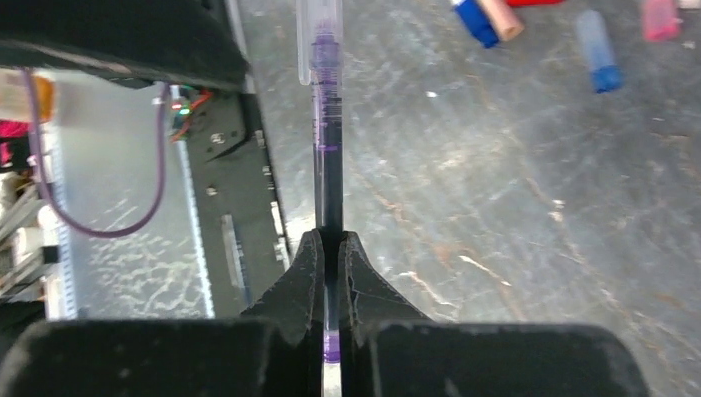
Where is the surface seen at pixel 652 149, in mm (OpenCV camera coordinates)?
(151, -25, 218)

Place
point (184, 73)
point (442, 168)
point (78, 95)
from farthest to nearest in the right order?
point (78, 95) → point (442, 168) → point (184, 73)

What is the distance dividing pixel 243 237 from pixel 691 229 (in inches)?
12.98

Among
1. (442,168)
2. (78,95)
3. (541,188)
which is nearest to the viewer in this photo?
(541,188)

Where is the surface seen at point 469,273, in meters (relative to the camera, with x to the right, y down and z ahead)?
(0.075, 0.047, 0.274)

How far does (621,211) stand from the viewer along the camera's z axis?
0.740 feet

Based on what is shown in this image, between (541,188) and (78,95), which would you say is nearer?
(541,188)

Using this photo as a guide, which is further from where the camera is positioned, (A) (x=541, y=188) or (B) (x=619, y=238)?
(A) (x=541, y=188)

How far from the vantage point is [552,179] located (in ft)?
0.806

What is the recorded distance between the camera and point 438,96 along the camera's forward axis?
11.37 inches

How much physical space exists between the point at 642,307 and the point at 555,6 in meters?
0.168

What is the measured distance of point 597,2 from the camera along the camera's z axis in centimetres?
23.3

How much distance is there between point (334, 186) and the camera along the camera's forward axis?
142mm

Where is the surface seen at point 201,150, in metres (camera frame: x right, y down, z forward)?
(-0.153, -0.049, 0.438)

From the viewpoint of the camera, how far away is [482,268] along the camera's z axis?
26.9 centimetres

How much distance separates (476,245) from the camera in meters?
0.272

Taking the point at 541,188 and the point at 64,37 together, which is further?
the point at 541,188

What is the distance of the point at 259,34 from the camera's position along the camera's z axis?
399 millimetres

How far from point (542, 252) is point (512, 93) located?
0.095 m

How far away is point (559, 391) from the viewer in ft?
0.104

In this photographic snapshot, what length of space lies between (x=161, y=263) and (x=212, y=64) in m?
0.414

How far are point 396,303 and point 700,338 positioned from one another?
0.660ft

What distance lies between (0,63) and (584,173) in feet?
0.827
